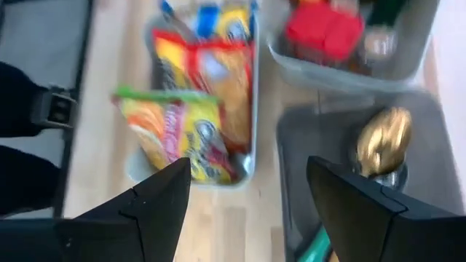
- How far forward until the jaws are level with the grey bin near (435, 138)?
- 146 millimetres or so.
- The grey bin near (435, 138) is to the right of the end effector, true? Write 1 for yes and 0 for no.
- 1
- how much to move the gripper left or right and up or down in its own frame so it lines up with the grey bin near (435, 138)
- Move the gripper 216 millimetres right and 45 millimetres down.
